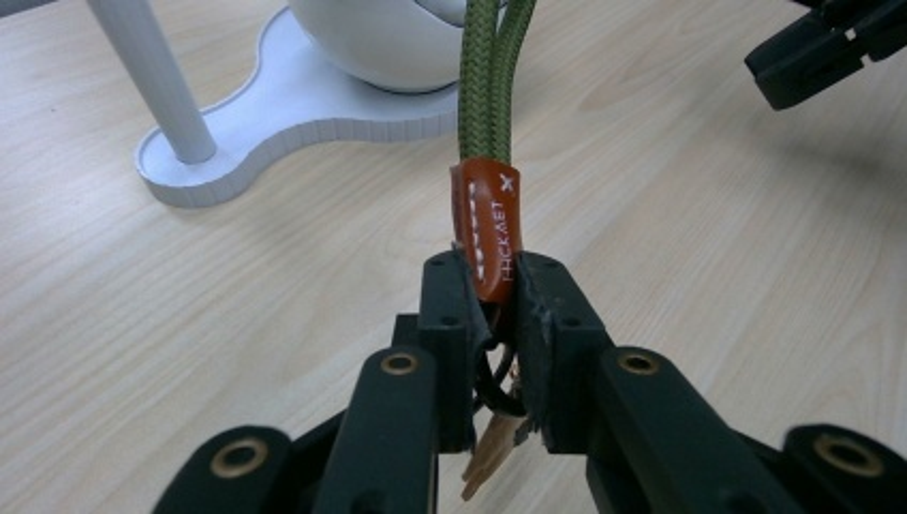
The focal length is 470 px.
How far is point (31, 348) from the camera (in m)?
0.19
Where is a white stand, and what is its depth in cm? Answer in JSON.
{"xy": [300, 106], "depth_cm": 26.1}
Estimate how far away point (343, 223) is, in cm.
23.4
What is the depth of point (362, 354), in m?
0.20
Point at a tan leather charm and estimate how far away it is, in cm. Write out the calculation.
Pixel: (482, 176)
Edges: (484, 159), (489, 300)
Size in the image = sqrt((489 - 484)^2 + (300 - 159)^2) = 141 px
True size: about 3.1 cm
Distance from the camera = focal length * true size / size in the image = 470 * 3.1 / 141 = 10.3 cm
